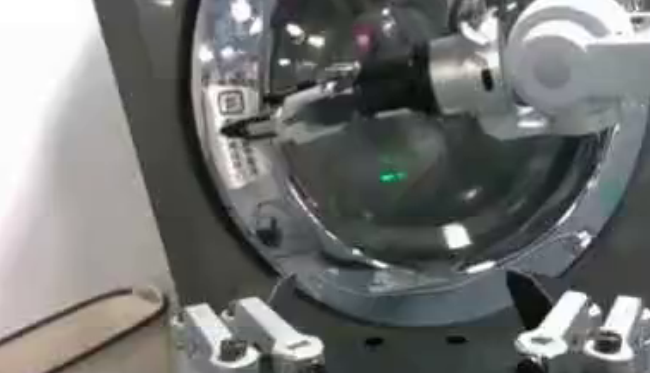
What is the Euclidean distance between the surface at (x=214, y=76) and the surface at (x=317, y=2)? about 145 mm
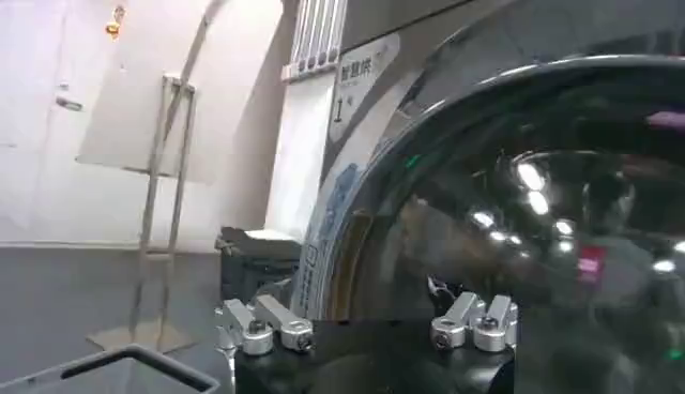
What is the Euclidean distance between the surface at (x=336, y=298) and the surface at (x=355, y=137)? about 208 mm
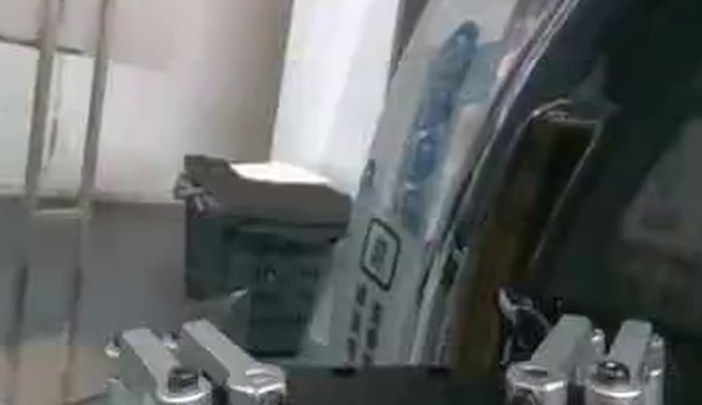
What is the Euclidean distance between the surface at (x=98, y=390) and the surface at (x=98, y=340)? about 280 mm
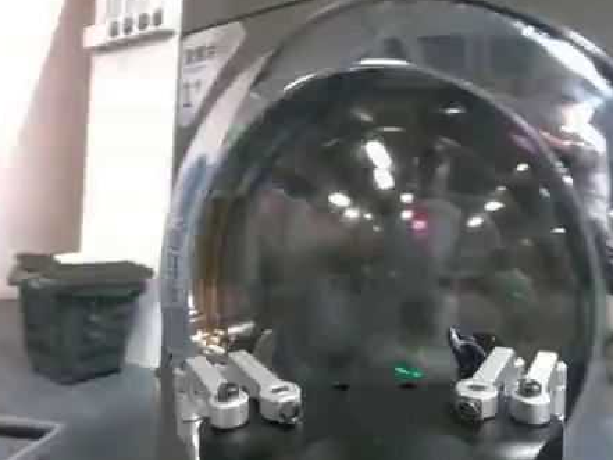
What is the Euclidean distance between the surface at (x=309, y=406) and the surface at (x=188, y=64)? about 531 mm
